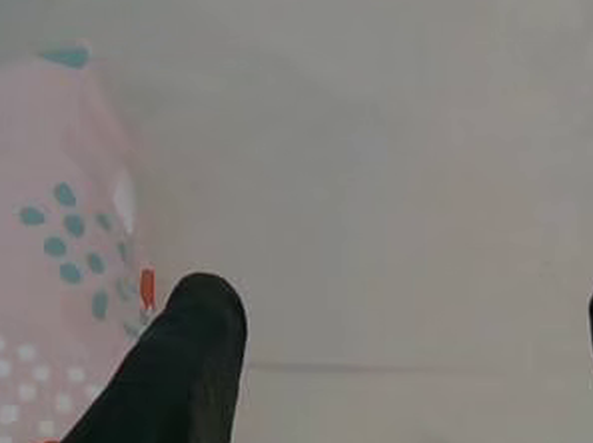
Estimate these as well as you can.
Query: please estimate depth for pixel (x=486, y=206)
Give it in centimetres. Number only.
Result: 55.2
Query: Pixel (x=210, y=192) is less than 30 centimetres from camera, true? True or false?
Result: false
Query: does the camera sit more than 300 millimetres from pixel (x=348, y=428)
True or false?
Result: true
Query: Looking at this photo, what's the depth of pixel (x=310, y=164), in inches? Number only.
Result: 23.5
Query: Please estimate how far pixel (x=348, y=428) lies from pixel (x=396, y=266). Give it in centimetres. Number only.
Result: 11.7
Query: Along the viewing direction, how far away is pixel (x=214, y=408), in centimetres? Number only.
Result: 9.0
